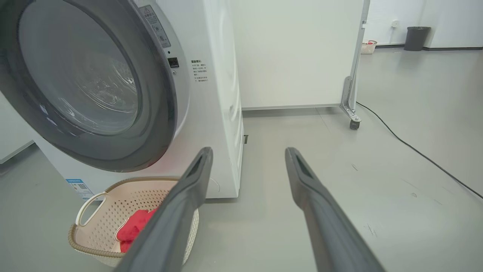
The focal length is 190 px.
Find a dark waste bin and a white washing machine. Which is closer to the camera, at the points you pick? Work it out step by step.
Dark waste bin: pixel (415, 37), depth ≈ 221.9 cm
White washing machine: pixel (222, 95), depth ≈ 41.6 cm
Comparison: 41.6 < 221.9
Answer: white washing machine
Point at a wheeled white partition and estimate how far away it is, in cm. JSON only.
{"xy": [294, 53], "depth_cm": 87.4}
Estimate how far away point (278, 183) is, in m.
0.654
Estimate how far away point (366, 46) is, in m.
2.306
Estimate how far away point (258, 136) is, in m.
0.929
